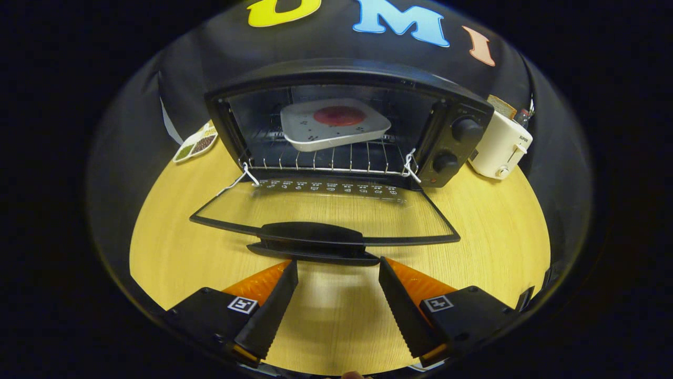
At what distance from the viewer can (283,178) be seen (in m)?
0.234

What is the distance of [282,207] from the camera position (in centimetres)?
21.5

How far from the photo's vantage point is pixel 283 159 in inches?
8.95

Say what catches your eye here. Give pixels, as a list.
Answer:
- round red food (339, 115)
- door handle (313, 239)
- cream toaster (500, 148)
- wire rack (326, 157)
- worktop (173, 253)

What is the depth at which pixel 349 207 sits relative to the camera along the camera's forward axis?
22.1cm

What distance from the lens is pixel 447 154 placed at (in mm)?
176

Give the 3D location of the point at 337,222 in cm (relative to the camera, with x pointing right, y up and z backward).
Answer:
(-0.5, -4.2, -20.5)

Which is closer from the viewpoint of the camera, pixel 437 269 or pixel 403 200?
pixel 437 269

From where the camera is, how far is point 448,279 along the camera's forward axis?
14.4 centimetres

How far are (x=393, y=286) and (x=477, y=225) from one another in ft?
0.666

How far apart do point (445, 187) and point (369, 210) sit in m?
0.156

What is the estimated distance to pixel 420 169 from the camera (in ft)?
0.663

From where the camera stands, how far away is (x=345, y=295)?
142 millimetres

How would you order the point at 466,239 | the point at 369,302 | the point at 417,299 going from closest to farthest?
the point at 417,299, the point at 369,302, the point at 466,239

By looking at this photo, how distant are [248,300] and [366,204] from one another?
189 mm

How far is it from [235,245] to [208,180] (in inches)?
7.36

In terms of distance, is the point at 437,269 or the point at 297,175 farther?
the point at 297,175

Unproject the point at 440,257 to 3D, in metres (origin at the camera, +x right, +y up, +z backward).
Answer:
(0.123, -0.092, -0.168)
